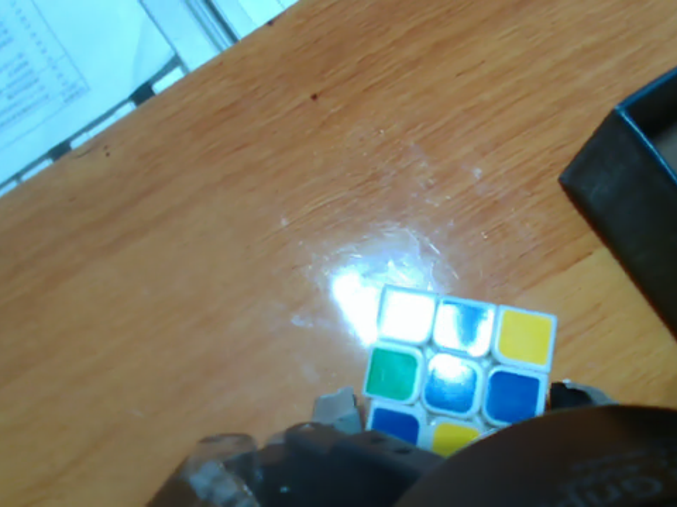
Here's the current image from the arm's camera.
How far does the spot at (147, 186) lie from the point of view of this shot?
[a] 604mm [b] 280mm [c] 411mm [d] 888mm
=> [b] 280mm
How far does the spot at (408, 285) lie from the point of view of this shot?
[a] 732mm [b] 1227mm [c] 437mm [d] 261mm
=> [d] 261mm
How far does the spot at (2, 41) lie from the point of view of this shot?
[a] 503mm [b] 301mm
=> [b] 301mm
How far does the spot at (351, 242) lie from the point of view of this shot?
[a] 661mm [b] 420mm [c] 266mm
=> [c] 266mm
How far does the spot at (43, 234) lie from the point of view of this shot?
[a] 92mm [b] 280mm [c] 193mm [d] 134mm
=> [b] 280mm
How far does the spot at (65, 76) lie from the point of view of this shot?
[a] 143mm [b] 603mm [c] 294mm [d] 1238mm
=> [c] 294mm
